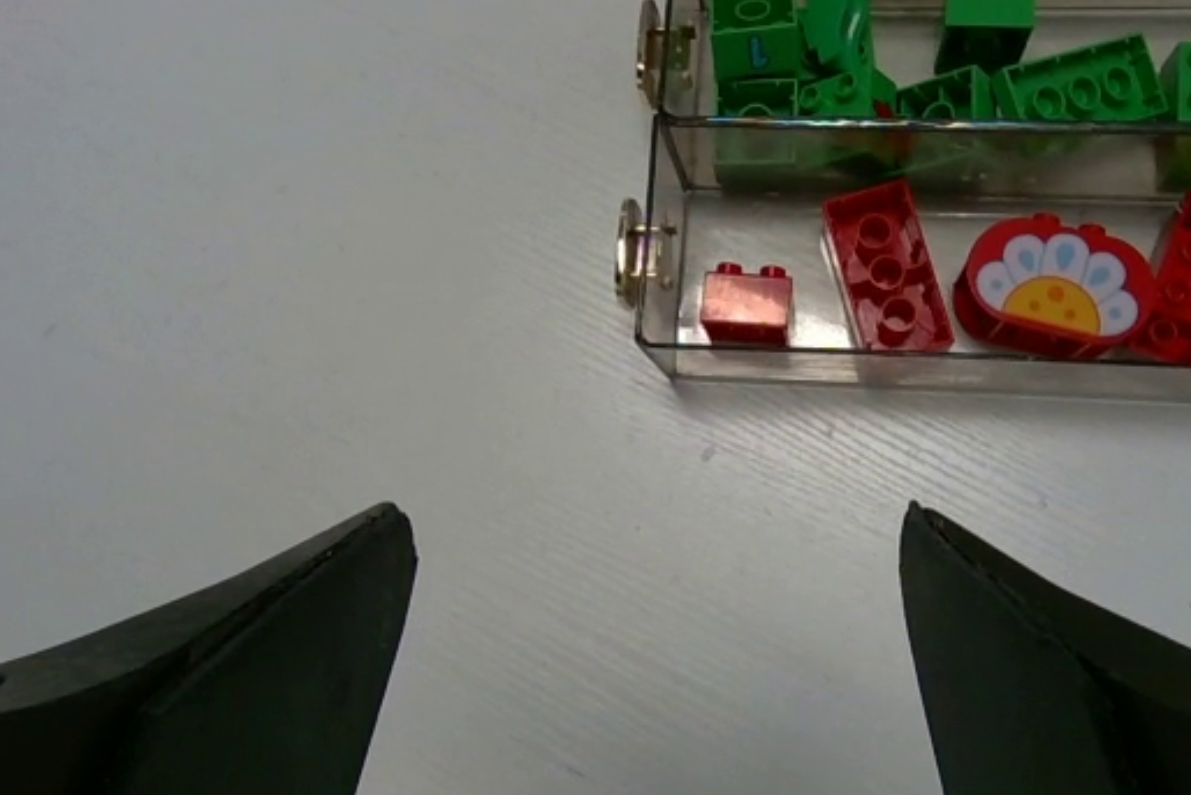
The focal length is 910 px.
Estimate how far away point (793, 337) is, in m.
0.352
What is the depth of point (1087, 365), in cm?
28.8
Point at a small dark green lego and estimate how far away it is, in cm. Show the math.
Location: (988, 19)
Edge pixels: (941, 25), (1034, 25)
Apparent size = 1034 - 941 = 93 px
Actual size: about 3.3 cm
Depth = focal length * actual size / apparent size = 910 * 3.3 / 93 = 32.3 cm
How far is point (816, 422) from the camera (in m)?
0.347
